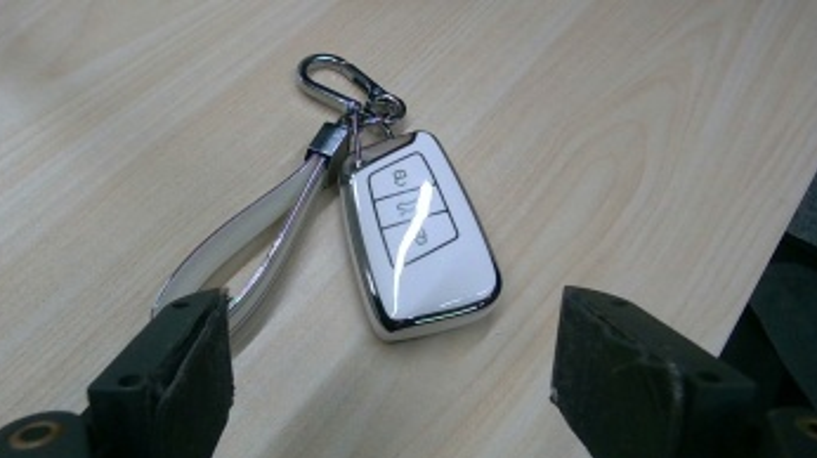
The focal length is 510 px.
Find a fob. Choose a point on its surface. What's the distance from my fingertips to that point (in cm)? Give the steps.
Where the fingertips would meet: at (398, 317), depth ≈ 11.4 cm
Fob: at (426, 265), depth ≈ 15.1 cm
Forward = object depth - fingertip depth = 15.1 - 11.4 = 3.7 cm
Right of the fingertips ≈ 1.2 cm
Down from the fingertips ≈ -1.3 cm
Straight-line distance = √(forward² + right² + down²) = √(3.7² + 1.2² + (-1.3)²) = 4.1 cm
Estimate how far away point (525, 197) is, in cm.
18.1
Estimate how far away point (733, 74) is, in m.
0.21
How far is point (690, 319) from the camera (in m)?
0.16
